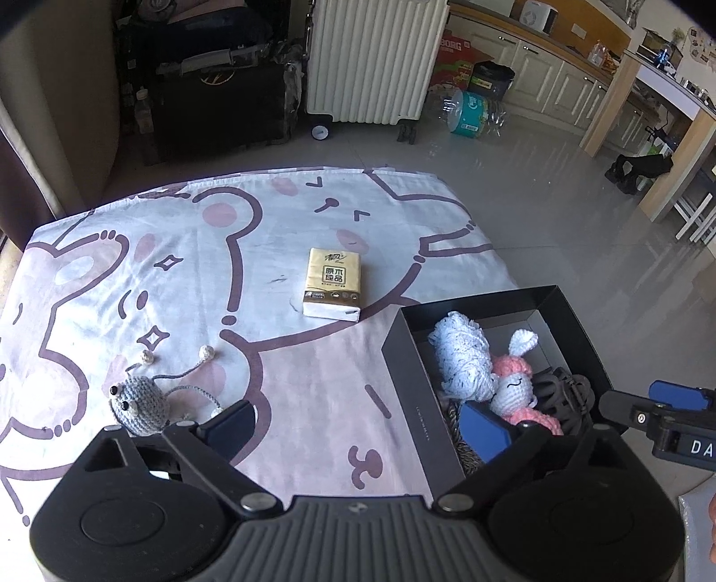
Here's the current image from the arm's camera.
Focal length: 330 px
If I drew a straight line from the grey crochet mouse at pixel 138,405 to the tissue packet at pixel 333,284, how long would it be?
20.6 cm

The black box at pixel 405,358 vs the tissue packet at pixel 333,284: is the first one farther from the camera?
nope

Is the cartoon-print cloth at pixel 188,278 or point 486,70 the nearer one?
the cartoon-print cloth at pixel 188,278

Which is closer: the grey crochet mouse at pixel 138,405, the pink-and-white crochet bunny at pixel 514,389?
the grey crochet mouse

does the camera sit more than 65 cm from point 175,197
nope

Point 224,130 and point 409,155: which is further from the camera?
point 409,155

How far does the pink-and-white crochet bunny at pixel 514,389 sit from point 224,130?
84.0 cm

